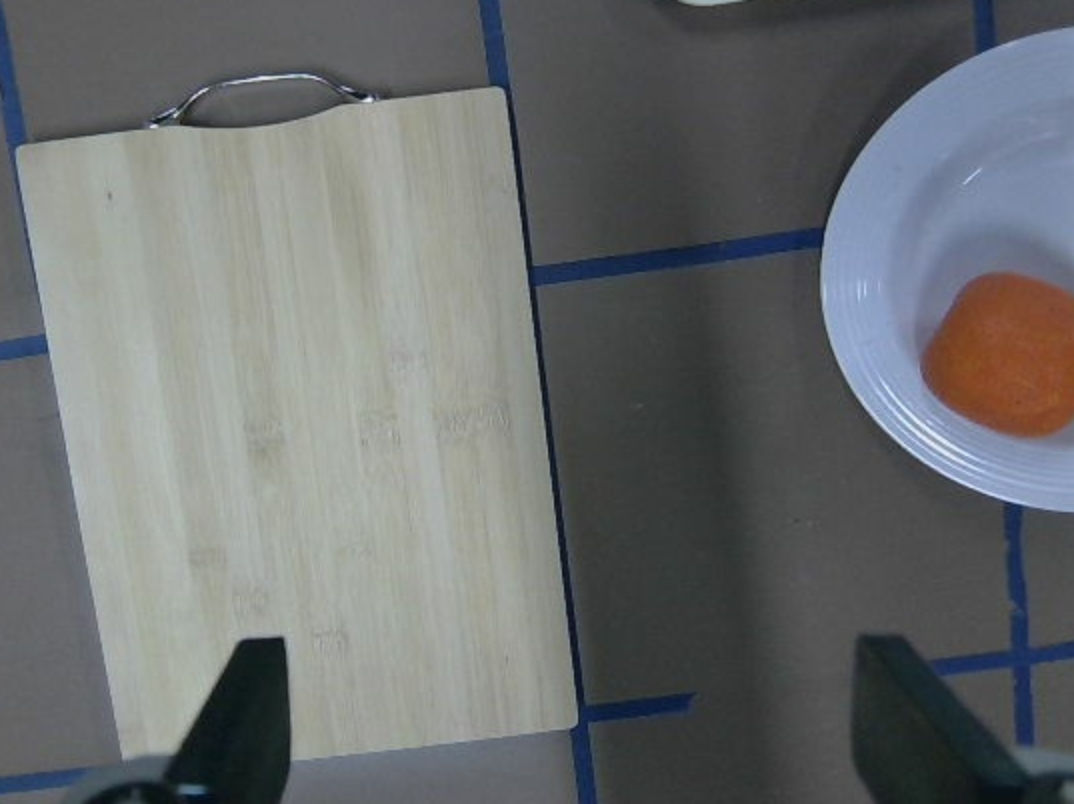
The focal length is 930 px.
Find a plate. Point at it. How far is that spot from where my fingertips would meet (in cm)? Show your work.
Where the fingertips would meet: at (563, 660), depth ≈ 16.0 cm
Plate: at (995, 173), depth ≈ 44.6 cm
Ahead = object depth - fingertip depth = 44.6 - 16.0 = 28.6 cm
Right of the fingertips ≈ 23.0 cm
Down from the fingertips ≈ -13.2 cm
Straight-line distance = √(ahead² + right² + down²) = √(28.6² + 23.0² + (-13.2)²) = 39.0 cm
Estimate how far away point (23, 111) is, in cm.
46.3
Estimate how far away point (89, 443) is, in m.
0.477
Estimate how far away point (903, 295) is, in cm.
45.3
